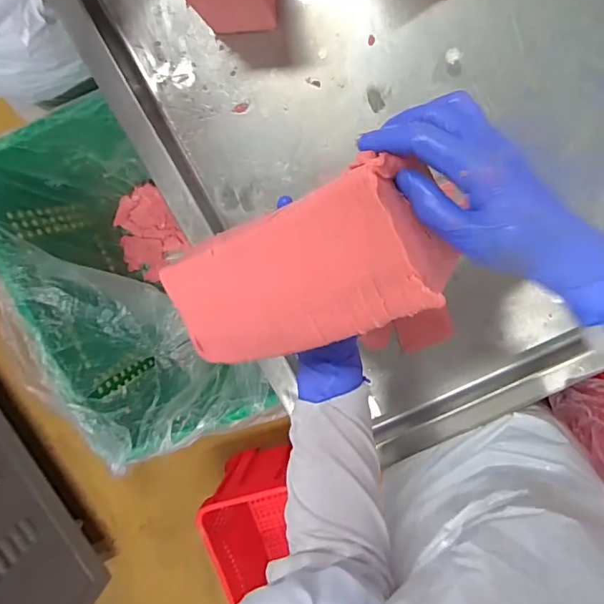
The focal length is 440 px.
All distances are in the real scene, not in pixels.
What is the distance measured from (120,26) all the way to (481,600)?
70.2cm

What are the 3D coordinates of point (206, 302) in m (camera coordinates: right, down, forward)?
(-0.069, -0.004, 0.361)

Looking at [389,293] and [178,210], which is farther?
[178,210]

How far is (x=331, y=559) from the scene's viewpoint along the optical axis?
16.13 inches

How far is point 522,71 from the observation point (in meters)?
0.49

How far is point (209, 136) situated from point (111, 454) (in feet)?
1.71

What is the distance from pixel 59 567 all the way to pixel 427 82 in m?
1.86

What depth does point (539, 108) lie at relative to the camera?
0.50 m

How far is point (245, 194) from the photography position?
2.031 feet

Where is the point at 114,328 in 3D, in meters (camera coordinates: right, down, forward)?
(-0.313, 0.032, 0.851)

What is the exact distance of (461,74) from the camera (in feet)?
1.70

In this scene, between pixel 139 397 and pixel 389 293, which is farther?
pixel 139 397

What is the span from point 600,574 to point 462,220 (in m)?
0.22

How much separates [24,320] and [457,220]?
0.73 m

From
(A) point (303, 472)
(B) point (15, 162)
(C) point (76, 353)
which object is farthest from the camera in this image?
(C) point (76, 353)

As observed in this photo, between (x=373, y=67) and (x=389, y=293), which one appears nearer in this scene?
(x=389, y=293)

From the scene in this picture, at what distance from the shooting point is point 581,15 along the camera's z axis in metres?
0.46

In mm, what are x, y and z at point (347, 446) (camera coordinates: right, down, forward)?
(47, 128, 437)

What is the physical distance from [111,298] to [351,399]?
530 millimetres

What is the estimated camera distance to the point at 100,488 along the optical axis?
6.606 feet

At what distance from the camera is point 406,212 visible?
25.4 cm

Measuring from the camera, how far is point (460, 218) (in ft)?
0.79

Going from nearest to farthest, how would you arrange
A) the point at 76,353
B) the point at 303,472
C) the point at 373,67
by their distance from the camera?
the point at 303,472 → the point at 373,67 → the point at 76,353
